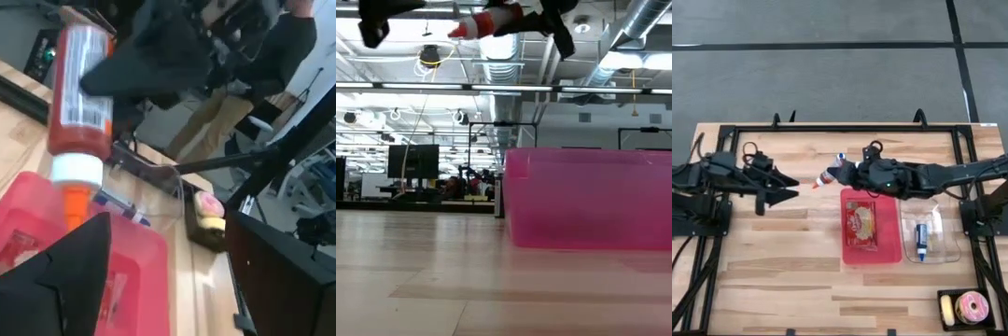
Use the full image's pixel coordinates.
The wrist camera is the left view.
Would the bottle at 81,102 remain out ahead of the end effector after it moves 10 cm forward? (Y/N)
N
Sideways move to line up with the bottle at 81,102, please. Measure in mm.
left 43
